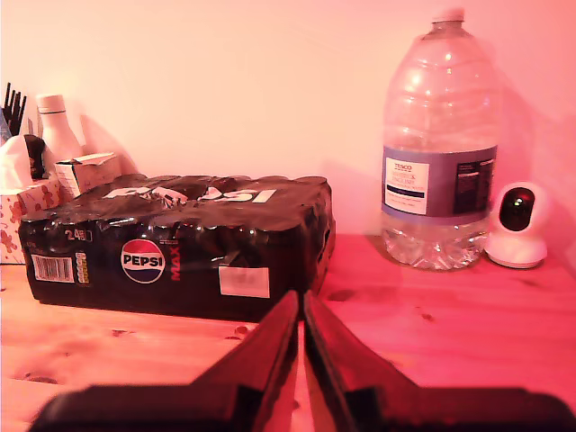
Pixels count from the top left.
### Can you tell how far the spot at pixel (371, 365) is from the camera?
~8.5 cm.

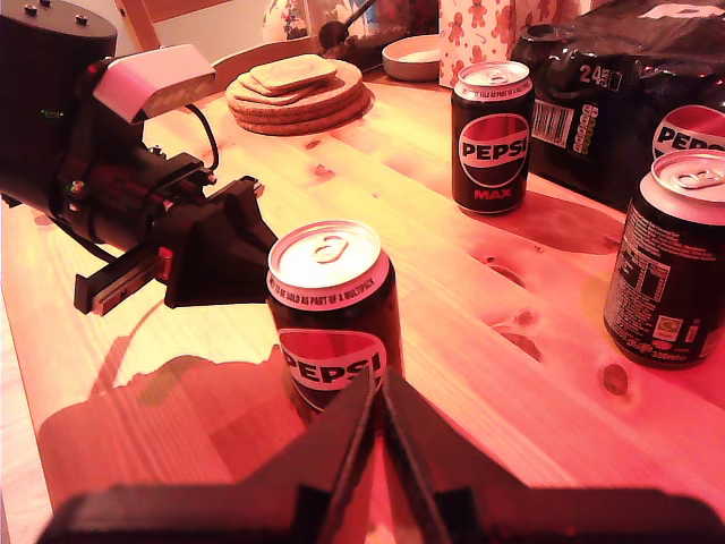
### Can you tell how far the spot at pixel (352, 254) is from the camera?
~24.0 cm.

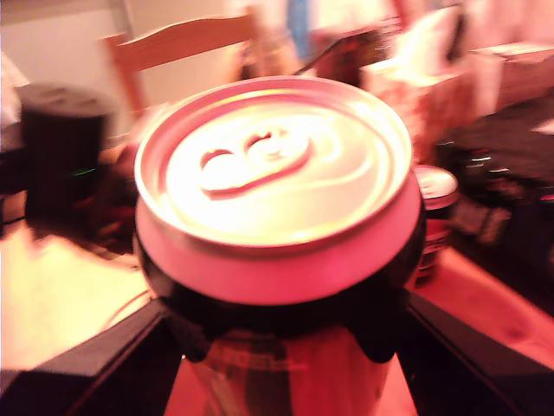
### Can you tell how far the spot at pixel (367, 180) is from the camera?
~7.8 cm.

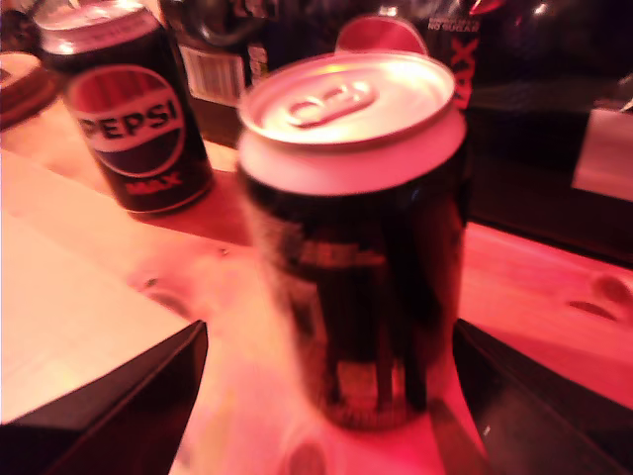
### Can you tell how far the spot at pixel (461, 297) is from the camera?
~20.4 cm.

